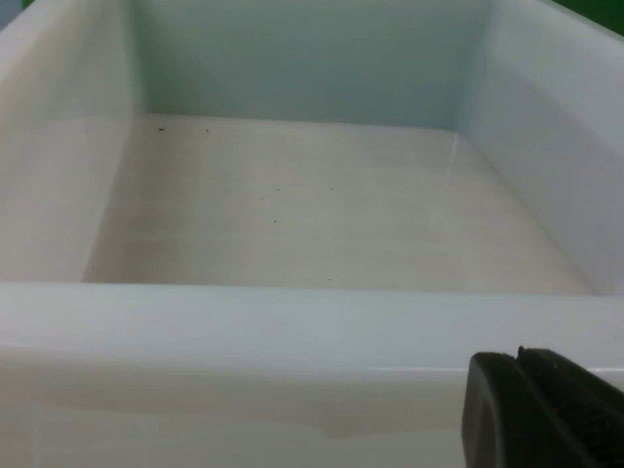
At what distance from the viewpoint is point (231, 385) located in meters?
0.127

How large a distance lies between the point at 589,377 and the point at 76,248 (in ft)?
1.010

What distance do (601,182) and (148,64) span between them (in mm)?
396

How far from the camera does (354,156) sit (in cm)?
56.2

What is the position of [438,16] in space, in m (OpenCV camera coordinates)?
(0.116, -0.201, 0.564)

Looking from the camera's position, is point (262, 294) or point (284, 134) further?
point (284, 134)

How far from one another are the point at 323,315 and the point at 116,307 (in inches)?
1.86

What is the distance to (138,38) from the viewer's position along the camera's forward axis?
54.4cm

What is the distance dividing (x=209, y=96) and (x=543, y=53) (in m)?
0.299

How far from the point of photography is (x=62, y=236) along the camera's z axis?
1.075ft

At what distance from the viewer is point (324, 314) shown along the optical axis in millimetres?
140

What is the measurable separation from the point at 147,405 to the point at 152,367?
0.010 m

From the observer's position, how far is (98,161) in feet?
1.357

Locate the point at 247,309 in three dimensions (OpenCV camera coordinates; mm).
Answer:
(-15, 18, 138)

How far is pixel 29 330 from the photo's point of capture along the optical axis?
4.97 inches

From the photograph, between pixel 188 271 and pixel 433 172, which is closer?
pixel 188 271

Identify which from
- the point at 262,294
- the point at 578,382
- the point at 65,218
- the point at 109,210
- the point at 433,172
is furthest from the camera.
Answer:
the point at 433,172

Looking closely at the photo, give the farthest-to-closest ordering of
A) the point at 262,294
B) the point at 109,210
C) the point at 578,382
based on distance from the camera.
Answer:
1. the point at 109,210
2. the point at 262,294
3. the point at 578,382

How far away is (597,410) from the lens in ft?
0.316

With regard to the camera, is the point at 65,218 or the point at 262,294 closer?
the point at 262,294

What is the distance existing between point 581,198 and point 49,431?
37.2cm

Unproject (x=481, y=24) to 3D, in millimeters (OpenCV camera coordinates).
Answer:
(157, -195, 571)

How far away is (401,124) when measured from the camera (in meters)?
0.623
